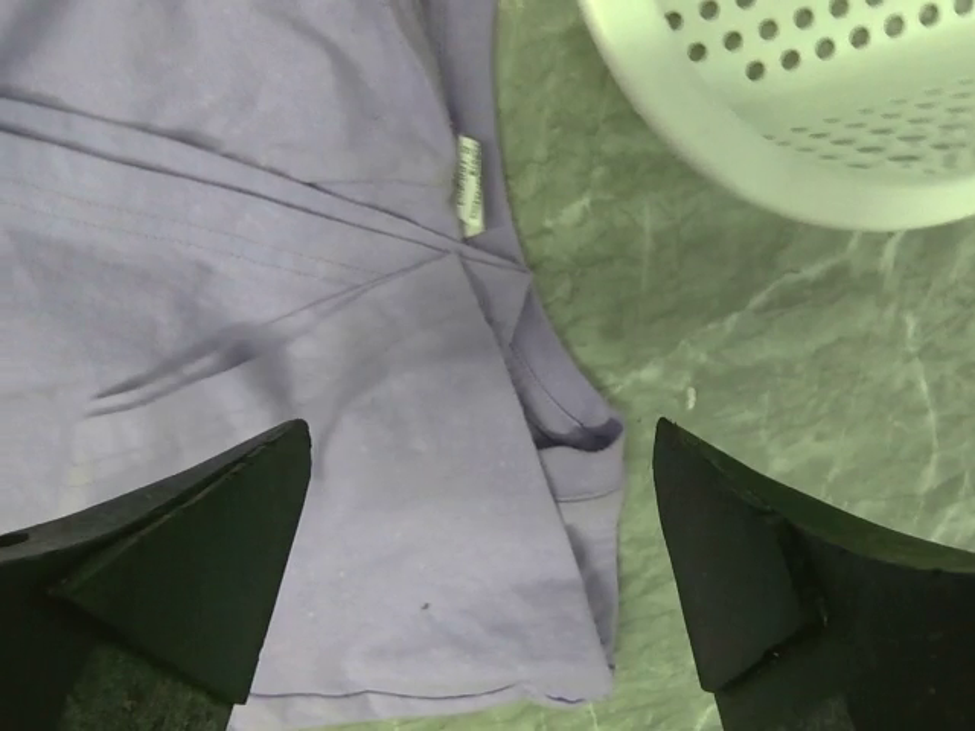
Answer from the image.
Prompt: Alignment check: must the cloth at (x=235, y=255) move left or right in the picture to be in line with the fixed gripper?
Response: right

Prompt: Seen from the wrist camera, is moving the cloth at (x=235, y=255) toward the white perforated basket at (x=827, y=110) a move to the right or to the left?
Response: right

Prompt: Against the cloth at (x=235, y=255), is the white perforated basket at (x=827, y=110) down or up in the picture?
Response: up

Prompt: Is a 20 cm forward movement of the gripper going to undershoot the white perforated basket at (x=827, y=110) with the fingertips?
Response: no

